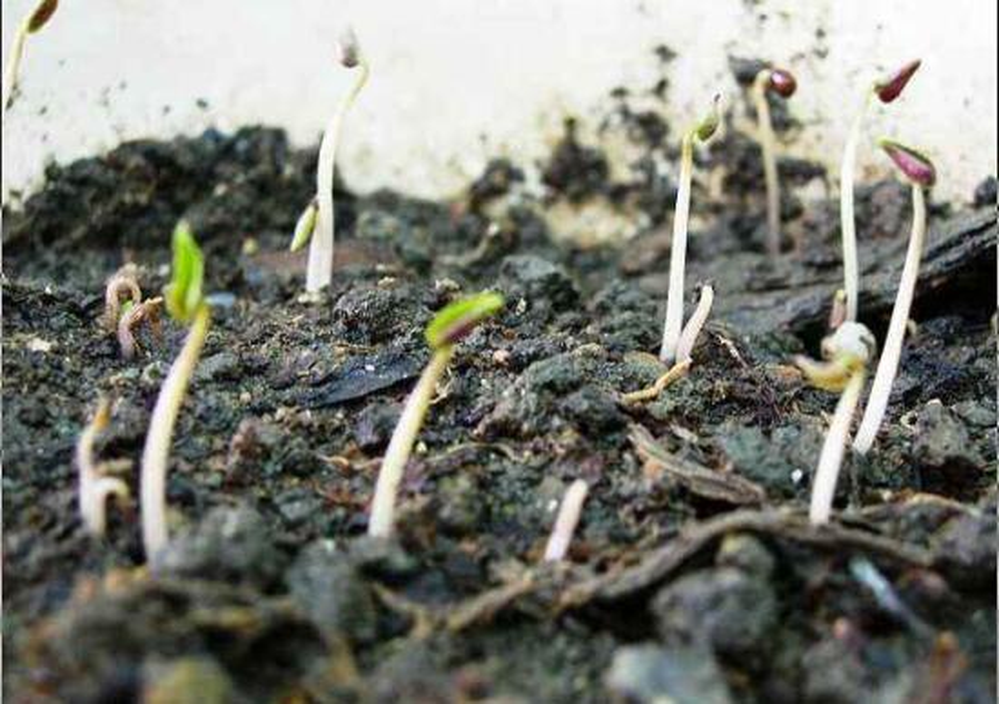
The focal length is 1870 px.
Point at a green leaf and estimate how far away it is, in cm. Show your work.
Pixel: (186, 274)
Edges: (184, 322), (186, 222)
Apparent size = sqrt((186 - 184)^2 + (322 - 222)^2) = 100 px
Physical size ≈ 1.0 cm
Distance = focal length * physical size / apparent size = 1870 * 1.0 / 100 = 18.7 cm
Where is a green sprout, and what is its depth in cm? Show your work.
Pixel: (177, 381)
Edges: (148, 556), (187, 225)
Apparent size = sqrt((187 - 148)^2 + (556 - 225)^2) = 333 px
Physical size ≈ 3.6 cm
Distance = focal length * physical size / apparent size = 1870 * 3.6 / 333 = 20.2 cm
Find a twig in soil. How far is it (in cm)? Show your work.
Pixel: (731, 525)
Edges: (563, 590), (930, 554)
Apparent size = sqrt((930 - 563)^2 + (590 - 554)^2) = 369 px
Physical size ≈ 4.0 cm
Distance = focal length * physical size / apparent size = 1870 * 4.0 / 369 = 20.3 cm
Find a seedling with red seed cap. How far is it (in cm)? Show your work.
Pixel: (905, 296)
Edges: (865, 452), (919, 155)
Apparent size = sqrt((919 - 865)^2 + (452 - 155)^2) = 302 px
Physical size ≈ 3.7 cm
Distance = focal length * physical size / apparent size = 1870 * 3.7 / 302 = 22.9 cm
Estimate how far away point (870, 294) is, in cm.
28.3
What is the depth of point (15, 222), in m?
0.304
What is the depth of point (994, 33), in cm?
30.1
